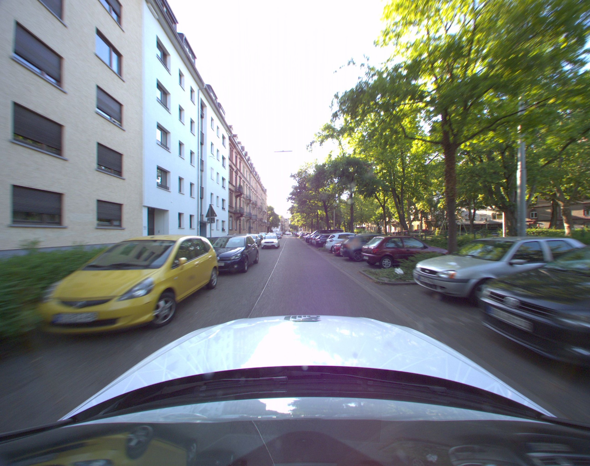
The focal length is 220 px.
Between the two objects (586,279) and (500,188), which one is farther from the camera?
(500,188)

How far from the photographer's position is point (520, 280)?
9.76ft

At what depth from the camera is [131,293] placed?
134 inches

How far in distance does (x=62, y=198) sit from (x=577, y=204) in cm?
6945

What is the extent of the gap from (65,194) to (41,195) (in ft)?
2.78

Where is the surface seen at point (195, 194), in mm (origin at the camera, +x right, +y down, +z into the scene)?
(-10091, -3588, 21497)

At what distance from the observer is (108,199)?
11231 mm

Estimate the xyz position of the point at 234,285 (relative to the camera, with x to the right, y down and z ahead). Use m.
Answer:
(-1.91, 1.57, 6.50)

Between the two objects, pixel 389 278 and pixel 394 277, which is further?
pixel 394 277

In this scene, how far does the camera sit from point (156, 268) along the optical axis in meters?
3.89

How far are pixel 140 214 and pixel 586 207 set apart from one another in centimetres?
5844

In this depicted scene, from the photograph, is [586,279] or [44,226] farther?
[44,226]

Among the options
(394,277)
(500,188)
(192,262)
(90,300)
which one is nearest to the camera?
(90,300)

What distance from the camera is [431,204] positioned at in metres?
52.2

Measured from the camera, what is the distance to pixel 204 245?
595 centimetres

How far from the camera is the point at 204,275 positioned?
5474 millimetres

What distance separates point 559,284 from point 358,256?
933 cm

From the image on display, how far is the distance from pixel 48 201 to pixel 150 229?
26.9ft

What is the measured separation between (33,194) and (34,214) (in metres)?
2.29

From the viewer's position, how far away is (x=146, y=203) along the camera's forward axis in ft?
46.4

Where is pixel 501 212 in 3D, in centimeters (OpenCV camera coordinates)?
(1497, -139, 1637)

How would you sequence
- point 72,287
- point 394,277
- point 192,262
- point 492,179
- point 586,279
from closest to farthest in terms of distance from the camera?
point 586,279, point 72,287, point 192,262, point 394,277, point 492,179

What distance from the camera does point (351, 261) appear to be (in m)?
11.9
